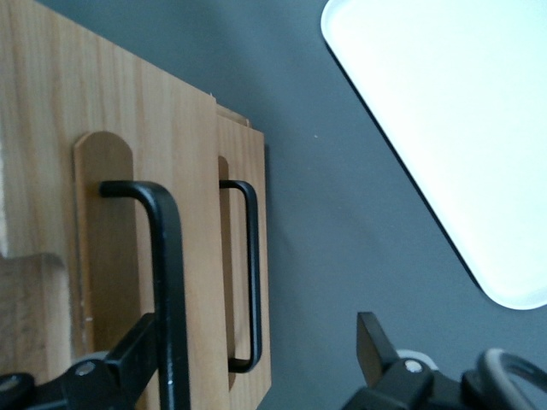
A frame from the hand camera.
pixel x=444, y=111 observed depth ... 34 cm
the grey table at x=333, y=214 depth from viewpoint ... 38 cm
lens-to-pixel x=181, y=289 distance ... 13 cm
